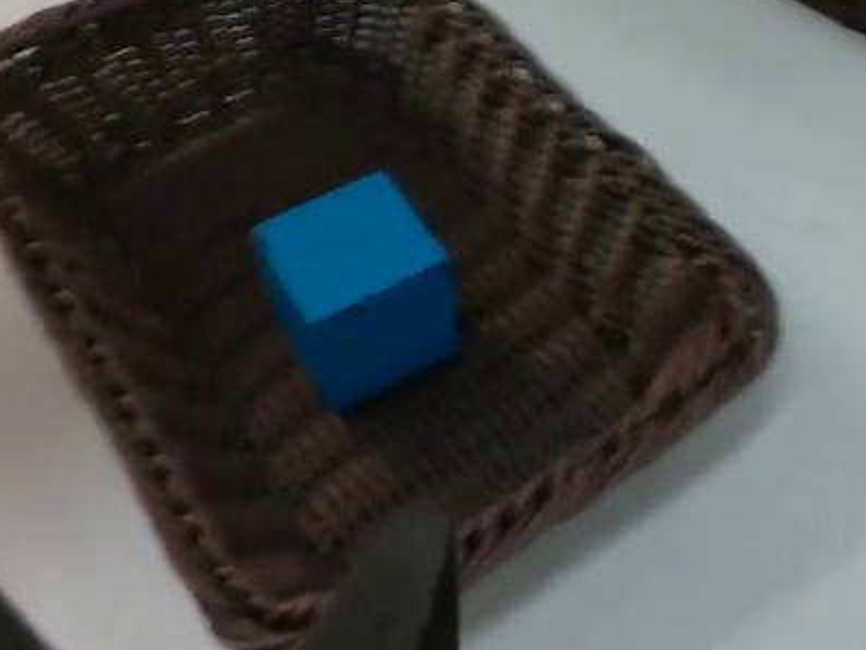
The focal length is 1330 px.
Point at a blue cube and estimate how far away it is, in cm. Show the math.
Location: (363, 284)
Endpoints: (318, 199), (407, 376)
Span in pixels = sqrt((407 - 318)^2 + (376 - 199)^2) = 198 px
Physical span ≈ 6.7 cm
Depth = focal length * physical span / span in pixels = 1330 * 6.7 / 198 = 45.0 cm
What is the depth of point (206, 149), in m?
0.539
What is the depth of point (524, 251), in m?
0.492
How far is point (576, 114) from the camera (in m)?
0.469
